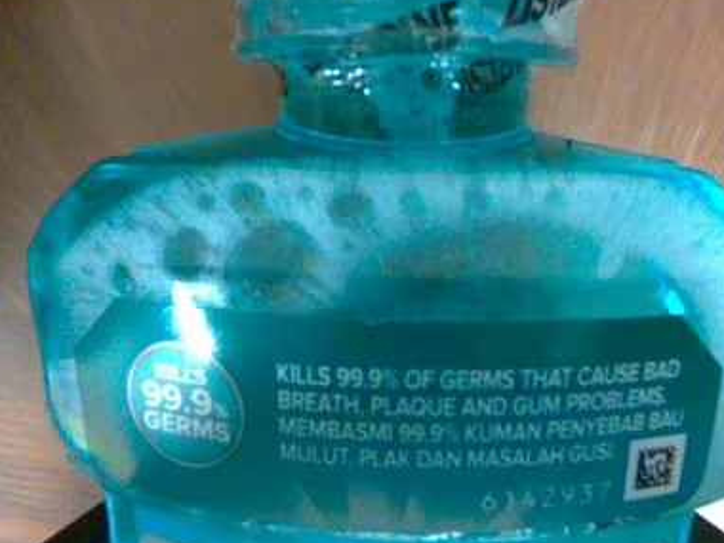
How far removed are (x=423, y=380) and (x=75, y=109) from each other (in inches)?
3.09

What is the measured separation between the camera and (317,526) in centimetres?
5.2

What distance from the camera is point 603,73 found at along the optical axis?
0.098 meters

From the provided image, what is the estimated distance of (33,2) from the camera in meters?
0.095

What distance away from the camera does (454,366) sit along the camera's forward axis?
48 millimetres

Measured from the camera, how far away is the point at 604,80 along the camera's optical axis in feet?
0.323

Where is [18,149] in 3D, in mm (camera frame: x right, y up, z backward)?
(-54, 19, -100)

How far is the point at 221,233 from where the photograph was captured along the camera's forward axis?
51mm

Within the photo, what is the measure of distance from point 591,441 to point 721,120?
0.075 metres

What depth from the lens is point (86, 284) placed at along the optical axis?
0.055 metres

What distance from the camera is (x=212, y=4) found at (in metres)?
0.095

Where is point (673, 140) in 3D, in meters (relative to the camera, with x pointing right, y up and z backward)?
(0.052, 0.022, -0.101)

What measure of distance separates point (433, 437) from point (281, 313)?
0.016m

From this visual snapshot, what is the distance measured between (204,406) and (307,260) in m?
0.016

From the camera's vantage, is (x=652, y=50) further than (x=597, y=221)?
Yes

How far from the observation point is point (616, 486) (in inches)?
2.04

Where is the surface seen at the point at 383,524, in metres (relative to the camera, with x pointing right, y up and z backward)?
(0.002, -0.021, -0.051)

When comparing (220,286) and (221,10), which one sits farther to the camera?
(221,10)

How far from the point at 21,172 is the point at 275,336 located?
73mm

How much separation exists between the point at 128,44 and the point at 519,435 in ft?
0.272

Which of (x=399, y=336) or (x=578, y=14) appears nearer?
(x=399, y=336)
